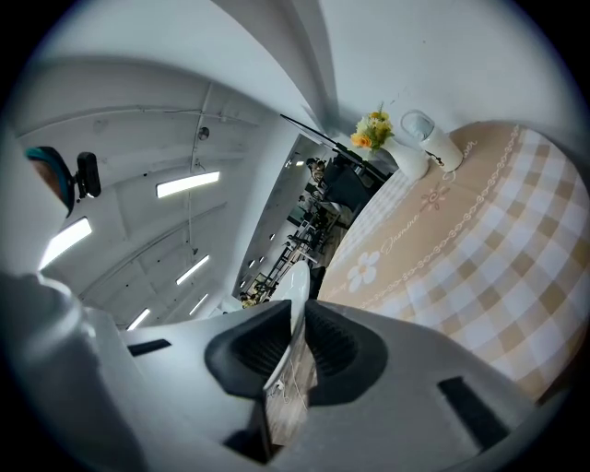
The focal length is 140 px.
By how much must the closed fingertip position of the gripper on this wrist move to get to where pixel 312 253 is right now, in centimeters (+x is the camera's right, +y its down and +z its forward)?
(50.0, 62.0, 393.4)

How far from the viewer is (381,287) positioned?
0.350 metres

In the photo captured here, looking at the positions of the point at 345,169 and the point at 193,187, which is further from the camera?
the point at 193,187

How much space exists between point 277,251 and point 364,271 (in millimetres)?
4262

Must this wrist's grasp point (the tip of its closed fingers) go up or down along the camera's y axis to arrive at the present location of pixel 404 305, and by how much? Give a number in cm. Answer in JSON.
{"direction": "down", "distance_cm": 11.3}

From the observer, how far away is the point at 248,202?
3608 mm

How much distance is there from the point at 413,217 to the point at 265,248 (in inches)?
178.76

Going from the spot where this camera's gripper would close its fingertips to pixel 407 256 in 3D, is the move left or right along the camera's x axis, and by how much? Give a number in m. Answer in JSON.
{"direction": "right", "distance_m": 0.310}

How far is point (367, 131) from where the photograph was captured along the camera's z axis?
1.234ft

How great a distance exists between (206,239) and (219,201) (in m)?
1.377

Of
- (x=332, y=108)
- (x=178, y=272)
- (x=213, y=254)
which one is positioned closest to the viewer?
(x=332, y=108)

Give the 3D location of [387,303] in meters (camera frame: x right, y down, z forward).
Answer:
(0.231, 0.184, 0.291)

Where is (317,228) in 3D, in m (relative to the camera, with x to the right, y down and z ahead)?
(0.716, -0.102, 4.621)

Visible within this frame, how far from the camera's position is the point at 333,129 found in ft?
6.606

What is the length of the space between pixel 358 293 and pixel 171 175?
2722mm

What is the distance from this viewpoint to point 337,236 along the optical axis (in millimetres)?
3647

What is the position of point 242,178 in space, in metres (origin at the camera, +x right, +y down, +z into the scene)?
(-1.376, -1.363, 3.330)

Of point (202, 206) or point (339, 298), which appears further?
point (202, 206)

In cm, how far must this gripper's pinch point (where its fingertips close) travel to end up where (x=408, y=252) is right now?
38.4

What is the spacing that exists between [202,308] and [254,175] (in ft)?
16.489

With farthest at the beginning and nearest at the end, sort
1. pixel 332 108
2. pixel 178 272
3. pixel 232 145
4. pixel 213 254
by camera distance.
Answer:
pixel 213 254, pixel 178 272, pixel 232 145, pixel 332 108

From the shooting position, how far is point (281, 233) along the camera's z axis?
449.4 cm

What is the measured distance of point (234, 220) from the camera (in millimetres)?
4011

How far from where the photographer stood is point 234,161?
3004mm

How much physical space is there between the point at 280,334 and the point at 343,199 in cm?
169.9

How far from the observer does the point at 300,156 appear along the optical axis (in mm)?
4266

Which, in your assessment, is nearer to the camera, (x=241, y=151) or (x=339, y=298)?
(x=339, y=298)
